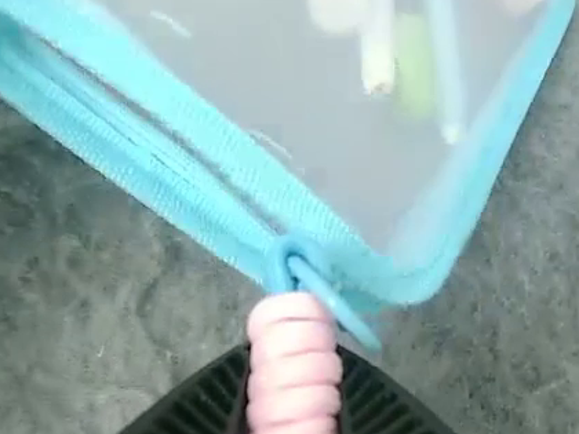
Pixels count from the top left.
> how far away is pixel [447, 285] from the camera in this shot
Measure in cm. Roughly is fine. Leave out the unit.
25
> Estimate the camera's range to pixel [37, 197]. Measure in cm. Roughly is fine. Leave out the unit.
23
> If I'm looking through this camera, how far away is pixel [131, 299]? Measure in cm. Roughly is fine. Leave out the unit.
23
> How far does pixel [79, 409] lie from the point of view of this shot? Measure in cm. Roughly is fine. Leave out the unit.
22
